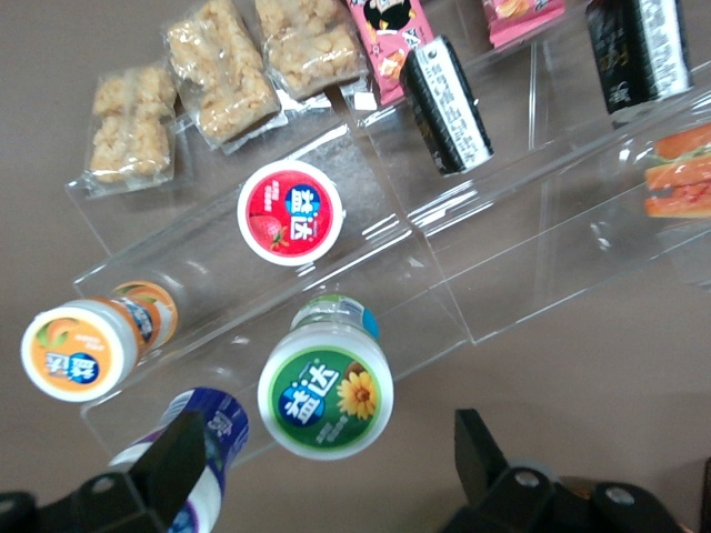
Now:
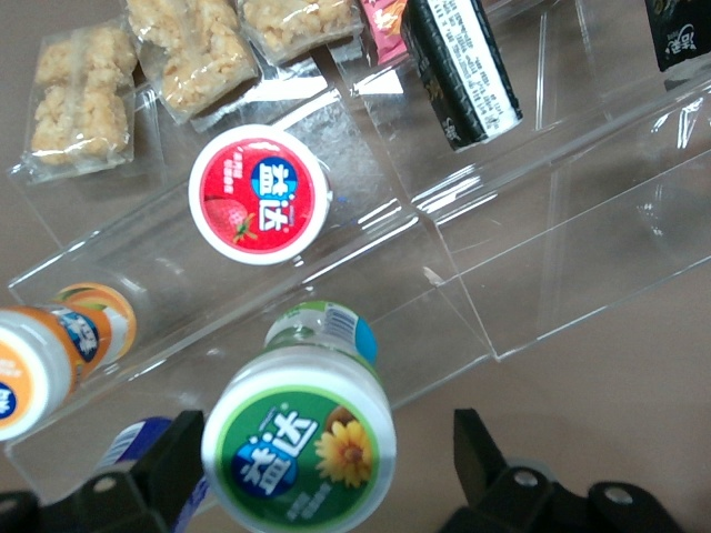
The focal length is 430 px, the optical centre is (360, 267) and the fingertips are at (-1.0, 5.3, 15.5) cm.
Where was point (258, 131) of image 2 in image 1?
[290, 165]
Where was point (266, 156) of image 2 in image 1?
[296, 183]
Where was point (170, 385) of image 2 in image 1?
[210, 363]
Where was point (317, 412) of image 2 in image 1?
[339, 365]
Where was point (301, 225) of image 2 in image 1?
[322, 236]
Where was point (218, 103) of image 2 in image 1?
[245, 131]
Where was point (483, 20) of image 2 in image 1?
[463, 78]
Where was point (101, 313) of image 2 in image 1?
[153, 305]
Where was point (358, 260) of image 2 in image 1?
[364, 264]
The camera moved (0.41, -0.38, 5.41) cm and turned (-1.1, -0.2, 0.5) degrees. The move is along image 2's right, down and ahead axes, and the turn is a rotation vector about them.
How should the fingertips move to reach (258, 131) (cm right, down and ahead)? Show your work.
Match in image 1: (290, 165)
Lens distortion: small
Corrected for the turn = (290, 165) rotated by (1.1, 0.2, -0.5) degrees = (290, 157)
Parallax in x = 290 - 258 = 32 px
Pixels from centre = 290 - 360 = -70 px
Depth = (focal length · move right - pixels from centre · move ahead) / parallax = (430 · 0.41 - (-70) · 5.41) / 32 = (176.3 - (-378.7)) / 32 = 555 / 32 = 17.3 cm
Right of the camera = (x - centre x) · depth / focal length = (258 - 360) · 17.3 / 430 = -4.1 cm
Down from the camera = (y - centre y) · depth / focal length = (131 - 267) · 17.3 / 430 = -5.5 cm
From the fingertips = (right, down, depth) - fingertips = (-4.1, -5.5, 17.3) - (-1.0, 5.3, 15.5) = (-3.1, -10.8, 1.8) cm
Would closing now pinch that exact spot? no
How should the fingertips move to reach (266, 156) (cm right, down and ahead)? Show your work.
Match in image 1: (296, 183)
Lens distortion: small
Corrected for the turn = (296, 183) rotated by (1.1, 0.2, -0.5) degrees = (297, 175)
Parallax in x = 297 - 266 = 31 px
Pixels from centre = 297 - 360 = -63 px
Depth = (focal length · move right - pixels from centre · move ahead) / parallax = (430 · 0.41 - (-63) · 5.41) / 31 = (176.3 - (-340.83)) / 31 = 517.13 / 31 = 16.7 cm
Right of the camera = (x - centre x) · depth / focal length = (266 - 360) · 16.7 / 430 = -3.7 cm
Down from the camera = (y - centre y) · depth / focal length = (156 - 267) · 16.7 / 430 = -4.3 cm
From the fingertips = (right, down, depth) - fingertips = (-3.7, -4.3, 16.7) - (-1.0, 5.3, 15.5) = (-2.7, -9.6, 1.2) cm
Would closing now pinch that exact spot? no
